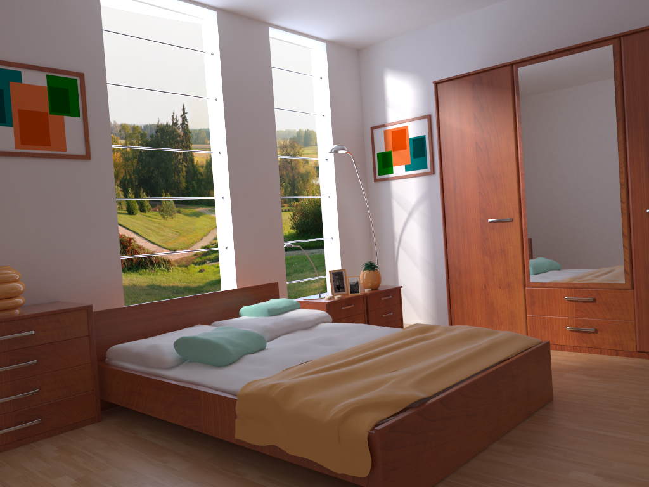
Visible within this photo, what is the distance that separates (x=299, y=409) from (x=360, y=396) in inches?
9.0

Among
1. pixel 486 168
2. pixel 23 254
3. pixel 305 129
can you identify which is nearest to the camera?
pixel 23 254

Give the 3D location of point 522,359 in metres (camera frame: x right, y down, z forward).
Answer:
(0.90, 0.53, 2.57)

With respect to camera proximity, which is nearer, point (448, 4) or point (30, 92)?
point (30, 92)

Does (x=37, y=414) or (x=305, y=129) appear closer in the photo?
(x=37, y=414)

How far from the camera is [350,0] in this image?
13.6 ft

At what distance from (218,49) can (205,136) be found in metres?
2.28

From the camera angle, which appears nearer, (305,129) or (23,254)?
(23,254)

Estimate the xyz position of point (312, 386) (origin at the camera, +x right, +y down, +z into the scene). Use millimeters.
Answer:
(-48, 550, 2163)

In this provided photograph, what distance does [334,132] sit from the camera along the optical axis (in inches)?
198

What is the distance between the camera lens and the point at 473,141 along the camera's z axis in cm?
411

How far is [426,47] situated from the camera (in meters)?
4.84

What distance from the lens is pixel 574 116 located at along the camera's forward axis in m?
3.62

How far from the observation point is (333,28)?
4715 mm

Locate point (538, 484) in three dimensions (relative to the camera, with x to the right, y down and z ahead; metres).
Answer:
(0.74, 0.84, 1.95)

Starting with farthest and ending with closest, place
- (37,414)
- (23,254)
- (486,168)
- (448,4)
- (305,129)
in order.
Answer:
(305,129)
(448,4)
(486,168)
(23,254)
(37,414)

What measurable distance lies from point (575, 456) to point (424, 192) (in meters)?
3.07

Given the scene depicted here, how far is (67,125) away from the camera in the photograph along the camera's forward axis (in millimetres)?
3281

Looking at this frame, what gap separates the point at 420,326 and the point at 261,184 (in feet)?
6.16

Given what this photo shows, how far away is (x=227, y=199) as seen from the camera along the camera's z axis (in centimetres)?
417

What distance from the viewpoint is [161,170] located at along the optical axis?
6013 millimetres

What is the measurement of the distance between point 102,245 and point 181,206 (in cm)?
276

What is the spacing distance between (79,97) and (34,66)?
282 mm
